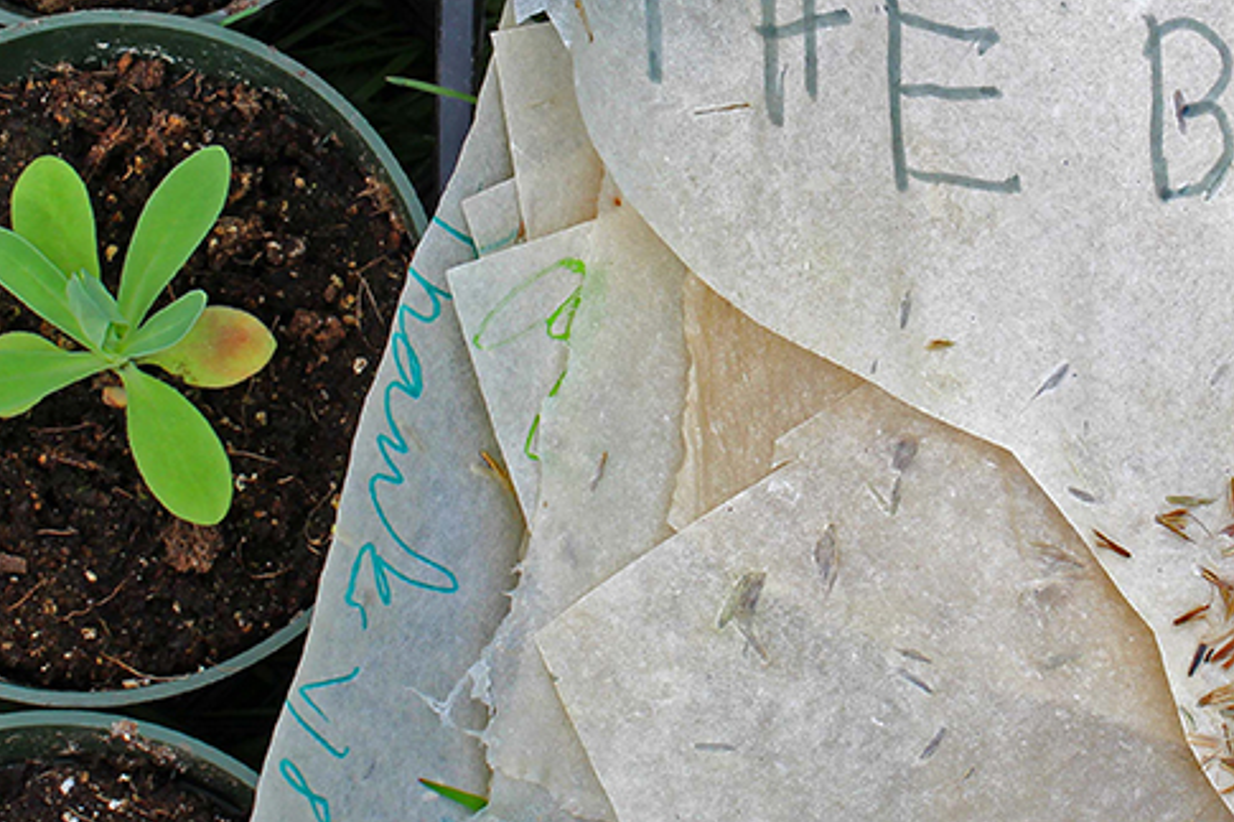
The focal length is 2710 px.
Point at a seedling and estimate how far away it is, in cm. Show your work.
Position in the image: (108, 324)
Opposite edges: (8, 194), (230, 512)
Size in the image = sqrt((230 - 8)^2 + (512 - 194)^2) = 388 px
True size: about 5.4 cm
Distance = focal length * true size / size in the image = 2710 * 5.4 / 388 = 37.7 cm
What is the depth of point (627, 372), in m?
0.410
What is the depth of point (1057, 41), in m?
0.410
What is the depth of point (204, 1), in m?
0.428
